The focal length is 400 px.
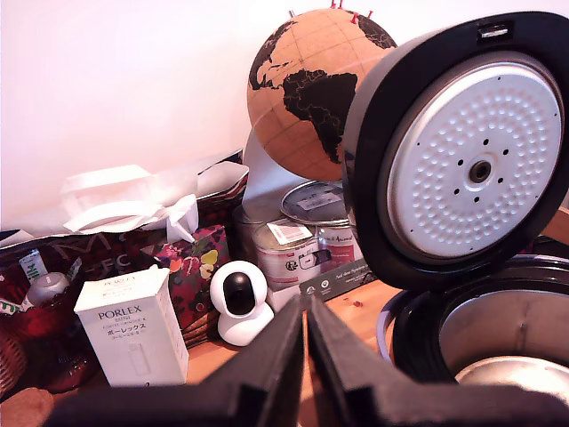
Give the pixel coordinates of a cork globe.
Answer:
(307, 89)

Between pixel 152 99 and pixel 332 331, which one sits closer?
pixel 332 331

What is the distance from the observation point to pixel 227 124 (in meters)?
0.71

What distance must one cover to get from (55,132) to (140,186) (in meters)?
0.19

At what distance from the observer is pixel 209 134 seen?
0.71 meters

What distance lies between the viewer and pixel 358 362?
0.286 ft

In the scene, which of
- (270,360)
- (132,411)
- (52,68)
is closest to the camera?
(132,411)

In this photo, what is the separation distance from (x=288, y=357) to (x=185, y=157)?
0.66m

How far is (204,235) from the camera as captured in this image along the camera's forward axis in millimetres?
549

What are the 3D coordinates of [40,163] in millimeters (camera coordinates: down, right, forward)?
(-76, -385, 631)

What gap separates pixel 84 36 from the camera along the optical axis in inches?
23.01

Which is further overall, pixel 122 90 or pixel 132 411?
pixel 122 90

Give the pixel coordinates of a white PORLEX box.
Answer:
(134, 325)

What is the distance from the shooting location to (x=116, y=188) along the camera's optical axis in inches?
21.15

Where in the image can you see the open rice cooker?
(498, 330)

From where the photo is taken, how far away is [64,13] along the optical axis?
0.56 metres

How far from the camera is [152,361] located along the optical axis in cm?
46.0

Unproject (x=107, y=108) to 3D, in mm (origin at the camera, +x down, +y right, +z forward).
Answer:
(-162, -283, 635)

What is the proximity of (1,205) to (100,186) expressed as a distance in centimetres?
23.2

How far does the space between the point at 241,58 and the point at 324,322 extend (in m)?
0.64
